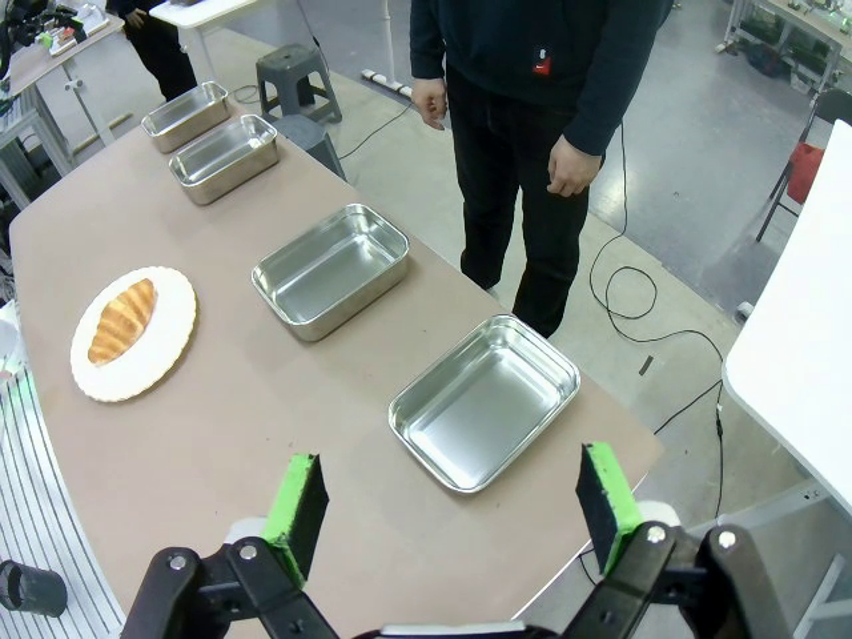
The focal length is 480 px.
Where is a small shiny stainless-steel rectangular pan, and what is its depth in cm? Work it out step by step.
Position in the image: (317, 280)
Opposite edges: (275, 310), (393, 226)
Span in the image = √((393 - 275)² + (310 - 226)²) = 145 px
Actual span ≈ 19.1 cm
Depth = focal length × actual span / span in the image = 480 × 19.1 / 145 = 63.2 cm
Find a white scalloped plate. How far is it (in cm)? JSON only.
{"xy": [120, 380], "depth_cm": 55.6}
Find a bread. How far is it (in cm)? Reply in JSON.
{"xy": [125, 318], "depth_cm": 57.9}
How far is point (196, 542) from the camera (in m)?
0.455
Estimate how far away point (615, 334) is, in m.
1.570
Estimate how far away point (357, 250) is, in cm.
65.9
